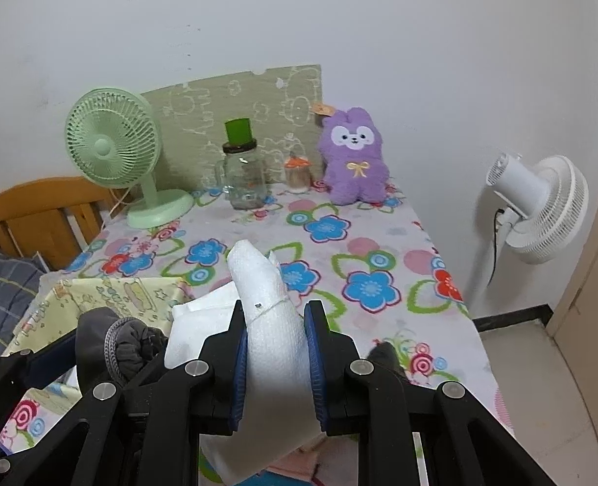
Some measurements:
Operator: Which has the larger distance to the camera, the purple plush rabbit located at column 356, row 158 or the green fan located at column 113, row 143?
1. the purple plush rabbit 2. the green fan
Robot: 1
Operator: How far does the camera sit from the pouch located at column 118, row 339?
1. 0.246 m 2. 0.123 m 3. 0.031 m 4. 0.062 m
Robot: 2
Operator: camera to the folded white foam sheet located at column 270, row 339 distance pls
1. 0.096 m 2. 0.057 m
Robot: 1
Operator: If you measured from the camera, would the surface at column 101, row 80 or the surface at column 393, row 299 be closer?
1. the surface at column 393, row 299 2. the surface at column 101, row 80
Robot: 1
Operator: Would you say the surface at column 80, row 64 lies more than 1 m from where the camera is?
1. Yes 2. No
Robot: 2
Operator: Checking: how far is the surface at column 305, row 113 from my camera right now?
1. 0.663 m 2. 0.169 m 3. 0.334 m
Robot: 1
